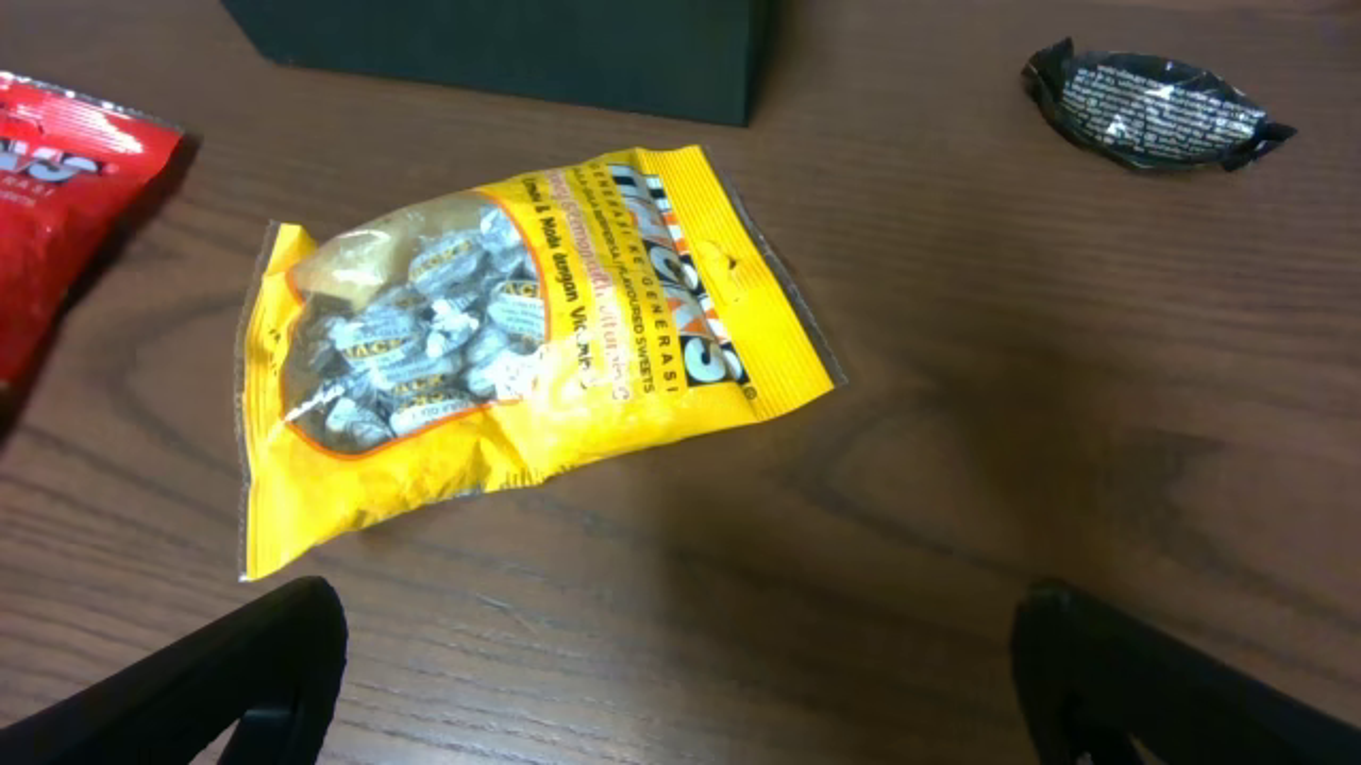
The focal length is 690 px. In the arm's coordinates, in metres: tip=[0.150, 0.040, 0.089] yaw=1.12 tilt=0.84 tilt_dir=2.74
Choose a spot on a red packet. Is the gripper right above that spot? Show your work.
Red packet: pixel (88, 149)
Going straight down, the gripper lands at: (697, 657)
Gap right in the picture ~ -0.217 m
Gap up in the picture ~ 0.166 m
Picture right, in the arm's axes = (cos(yaw), sin(yaw)) = (cos(1.12), sin(1.12)) = (0.436, 0.900)
Picture up, in the arm's axes = (-sin(yaw), cos(yaw)) = (-0.900, 0.436)
Move = gap right * picture right + gap up * picture up = -0.217 * (0.436, 0.900) + 0.166 * (-0.900, 0.436) = (-0.244, -0.123) m
Target = tip + move = (0.150, 0.040) + (-0.244, -0.123) = (-0.094, -0.083) m
Distance to move = sqrt((-0.244)**2 + (-0.123)**2) = 0.273 m
Lined up (within 0.02 m)? 0.273 >= 0.02, so no
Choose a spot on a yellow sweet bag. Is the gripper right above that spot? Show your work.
Yellow sweet bag: pixel (545, 326)
Going straight down, the gripper lands at: (697, 657)
Gap right in the picture ~ -0.040 m
Gap up in the picture ~ 0.082 m
Picture right, in the arm's axes = (cos(yaw), sin(yaw)) = (cos(1.12), sin(1.12)) = (0.436, 0.900)
Picture up, in the arm's axes = (-sin(yaw), cos(yaw)) = (-0.900, 0.436)
Move = gap right * picture right + gap up * picture up = -0.040 * (0.436, 0.900) + 0.082 * (-0.900, 0.436) = (-0.091, 0.000) m
Target = tip + move = (0.150, 0.040) + (-0.091, 0.000) = (0.059, 0.040) m
Distance to move = sqrt((-0.091)**2 + 0.000**2) = 0.091 m
Lined up (within 0.02 m)? 0.091 >= 0.02, so no
